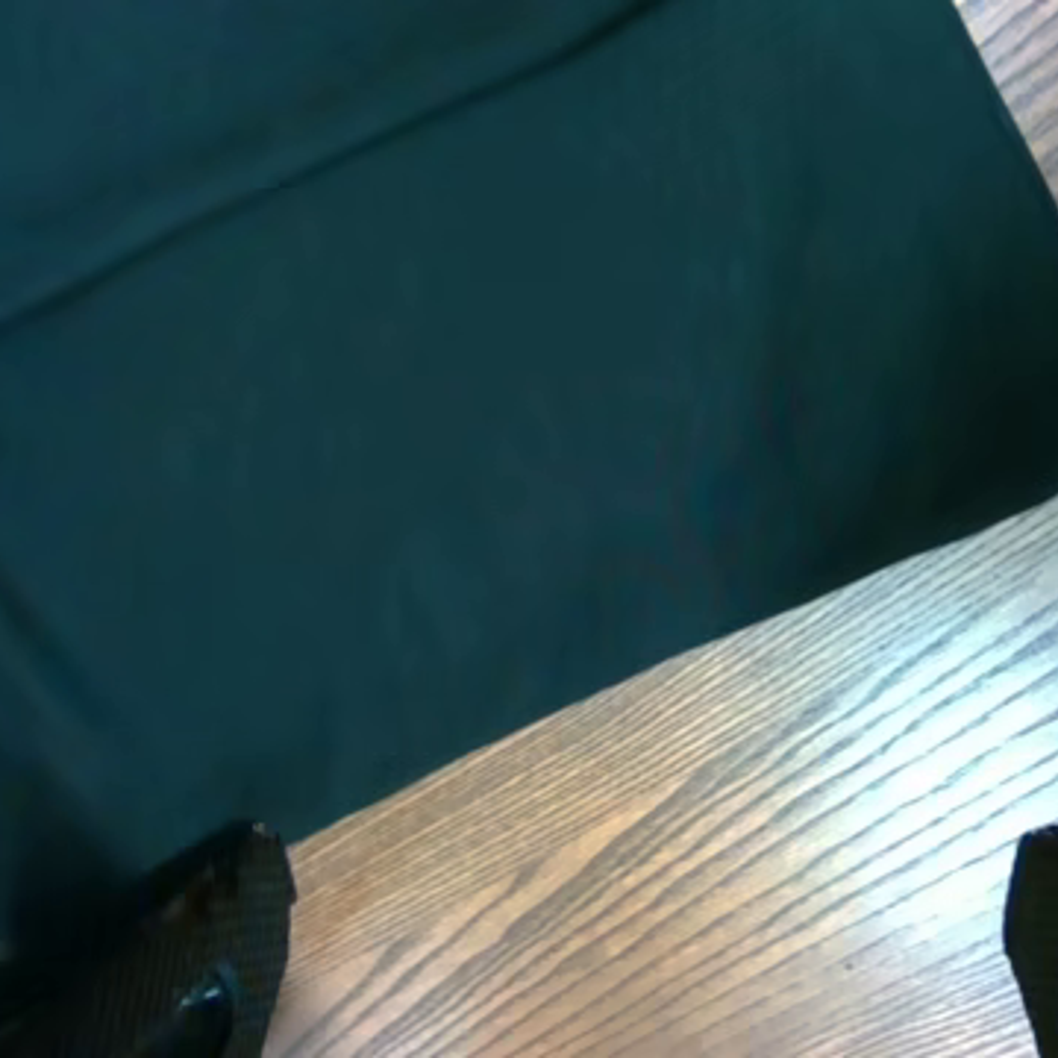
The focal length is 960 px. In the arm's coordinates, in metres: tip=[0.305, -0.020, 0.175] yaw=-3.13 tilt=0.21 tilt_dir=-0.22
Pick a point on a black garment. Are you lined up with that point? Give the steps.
Black garment: at (409, 342)
Where the gripper would land: (789, 409)
Error right in the image ≈ -0.113 m
Error up in the image ≈ 0.012 m
Image right, in the arm's axes = (cos(yaw), sin(yaw)) = (cos(-3.13), sin(-3.13)) = (-1.000, -0.012)
Image up, in the arm's axes = (-sin(yaw), cos(yaw)) = (0.012, -1.000)
Move = error right × image right + error up × image up = -0.113 × (-1.000, -0.012) + 0.012 × (0.012, -1.000) = (0.113, -0.011) m
New position = tip + move = (0.305, -0.020) + (0.113, -0.011) = (0.418, -0.031) m
Length of the move = √(0.113² + (-0.011)²) = 0.114 m
Lined up (within 0.02 m)? 0.114 ≥ 0.02, so no
